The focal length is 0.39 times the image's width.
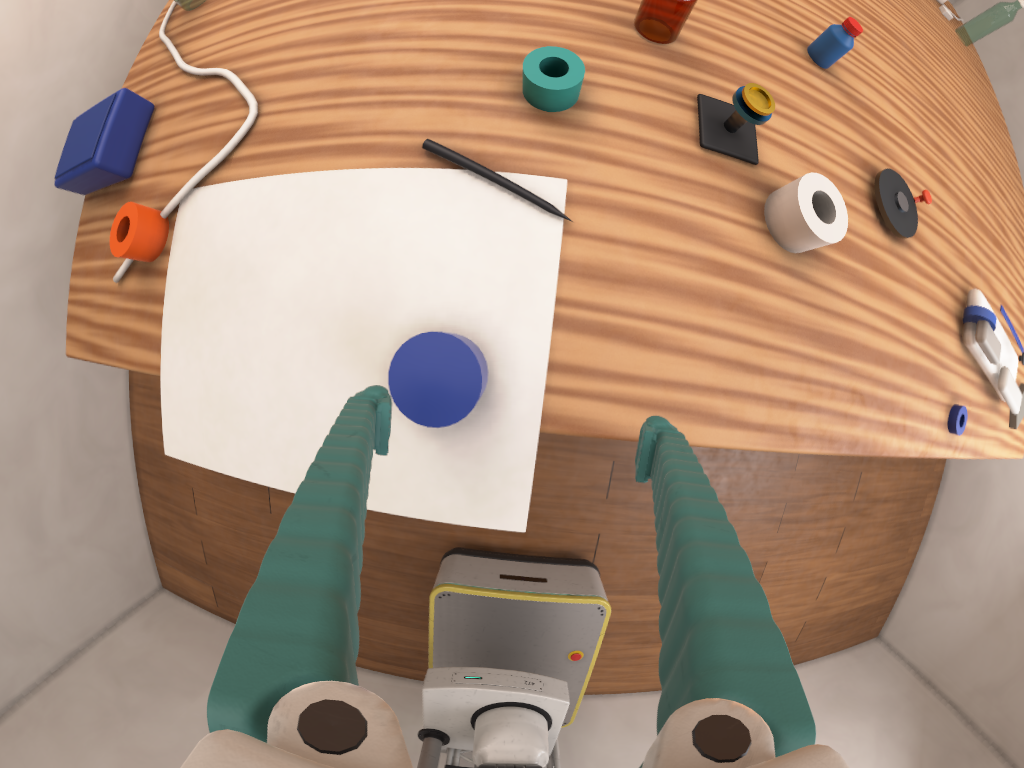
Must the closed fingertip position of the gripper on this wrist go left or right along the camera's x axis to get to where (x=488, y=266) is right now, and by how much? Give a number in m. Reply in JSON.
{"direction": "left", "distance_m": 0.028}

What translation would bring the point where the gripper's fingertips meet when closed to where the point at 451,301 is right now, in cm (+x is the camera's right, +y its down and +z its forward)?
(-6.9, -12.7, 12.4)

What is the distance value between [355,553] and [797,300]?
0.554 m

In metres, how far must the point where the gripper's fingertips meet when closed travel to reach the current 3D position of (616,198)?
0.299

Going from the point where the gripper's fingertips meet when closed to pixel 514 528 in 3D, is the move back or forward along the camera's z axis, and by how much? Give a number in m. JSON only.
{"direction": "forward", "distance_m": 0.152}

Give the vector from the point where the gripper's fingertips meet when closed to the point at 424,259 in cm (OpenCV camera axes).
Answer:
(-10.1, -17.6, 11.9)

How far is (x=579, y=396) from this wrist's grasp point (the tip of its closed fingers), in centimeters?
15.7

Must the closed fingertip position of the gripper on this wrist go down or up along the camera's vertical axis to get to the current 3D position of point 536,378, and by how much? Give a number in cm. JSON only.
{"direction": "up", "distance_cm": 4.2}

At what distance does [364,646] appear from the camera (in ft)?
4.298

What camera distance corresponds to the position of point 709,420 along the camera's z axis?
43.9 cm

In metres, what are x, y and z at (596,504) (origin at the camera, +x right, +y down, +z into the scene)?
(0.274, 0.391, 1.221)

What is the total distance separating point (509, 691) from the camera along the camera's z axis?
2.392ft

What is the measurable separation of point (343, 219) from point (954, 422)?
1101 millimetres

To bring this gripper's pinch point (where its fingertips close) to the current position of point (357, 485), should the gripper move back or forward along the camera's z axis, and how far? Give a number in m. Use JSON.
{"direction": "back", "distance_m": 0.171}

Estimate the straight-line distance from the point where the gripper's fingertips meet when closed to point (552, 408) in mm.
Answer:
145

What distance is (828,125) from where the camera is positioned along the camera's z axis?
1.263ft

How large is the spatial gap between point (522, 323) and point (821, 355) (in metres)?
0.416

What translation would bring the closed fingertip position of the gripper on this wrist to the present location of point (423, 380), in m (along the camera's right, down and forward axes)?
(-0.085, -0.040, 0.059)

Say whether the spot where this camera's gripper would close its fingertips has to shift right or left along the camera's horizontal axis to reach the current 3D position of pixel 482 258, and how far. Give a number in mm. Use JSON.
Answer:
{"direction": "left", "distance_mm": 35}

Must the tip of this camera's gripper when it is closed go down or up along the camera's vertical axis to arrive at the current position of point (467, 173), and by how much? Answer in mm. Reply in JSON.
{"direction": "up", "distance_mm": 279}
